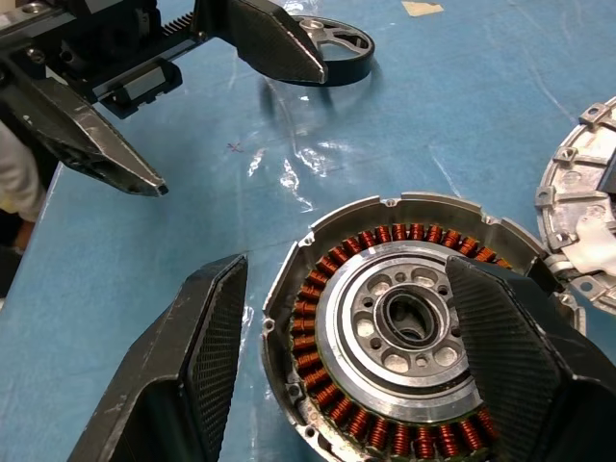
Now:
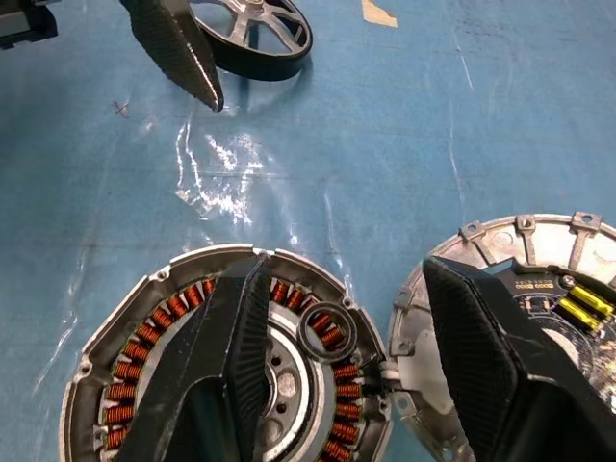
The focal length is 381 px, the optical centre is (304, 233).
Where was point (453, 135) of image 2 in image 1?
[539, 72]
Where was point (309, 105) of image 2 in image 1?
[389, 94]
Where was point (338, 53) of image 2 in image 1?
[398, 48]
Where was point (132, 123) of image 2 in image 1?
[247, 154]
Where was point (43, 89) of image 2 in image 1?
[175, 154]
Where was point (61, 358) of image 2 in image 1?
[249, 342]
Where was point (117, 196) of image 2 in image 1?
[254, 210]
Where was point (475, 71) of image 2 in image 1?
[538, 14]
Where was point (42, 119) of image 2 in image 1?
[180, 174]
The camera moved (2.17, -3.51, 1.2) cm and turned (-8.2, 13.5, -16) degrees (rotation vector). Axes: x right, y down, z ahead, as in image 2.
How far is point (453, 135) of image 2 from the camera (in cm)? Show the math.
Same point in image 1: (539, 72)
Lens distortion: small
Without the rotation = (539, 72) rotated by (8.2, -13.5, 16) degrees = (478, 85)
Shift in y = 85 - 135 = -50 px
Pixels from centre = 85 - 233 = -148 px
Depth = (focal length * move down - pixels from centre * move ahead) / shift = (381 * (-3.51) - (-148) * 1.2) / (-50) = (-1337.31 - (-177.6)) / (-50) = -1159.71 / (-50) = 23.2 cm
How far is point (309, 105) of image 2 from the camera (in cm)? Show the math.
Same point in image 1: (389, 94)
Lens distortion: small
Without the rotation = (389, 94) rotated by (8.2, -13.5, 16) degrees = (344, 53)
Shift in y = 53 - 105 = -52 px
Pixels from centre = 53 - 233 = -180 px
Depth = (focal length * move down - pixels from centre * move ahead) / shift = (381 * (-3.51) - (-180) * 1.2) / (-52) = (-1337.31 - (-216)) / (-52) = -1121.31 / (-52) = 21.6 cm
